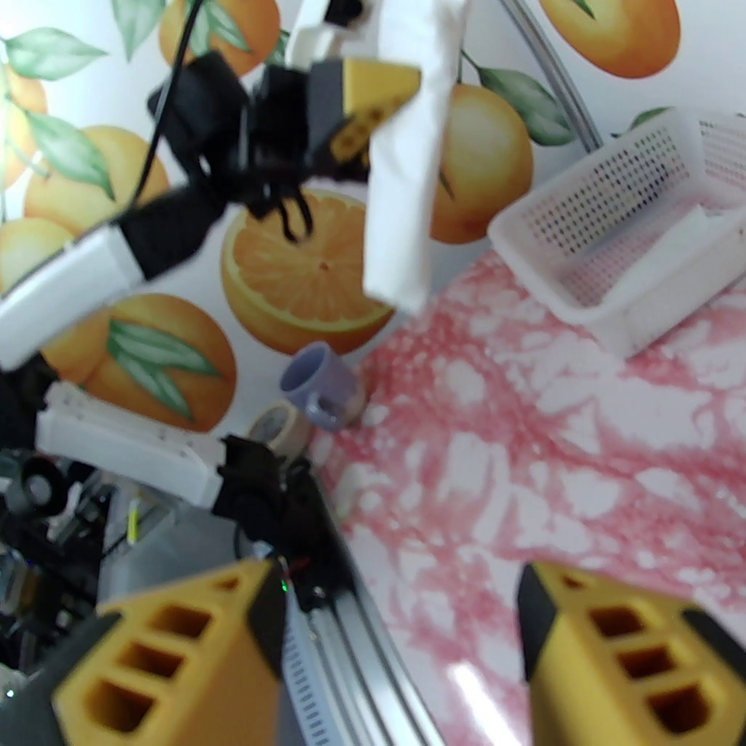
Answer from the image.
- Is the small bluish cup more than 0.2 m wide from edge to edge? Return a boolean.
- False
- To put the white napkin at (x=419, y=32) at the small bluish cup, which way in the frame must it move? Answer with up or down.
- Down
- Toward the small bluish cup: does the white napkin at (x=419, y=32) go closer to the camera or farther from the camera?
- Farther
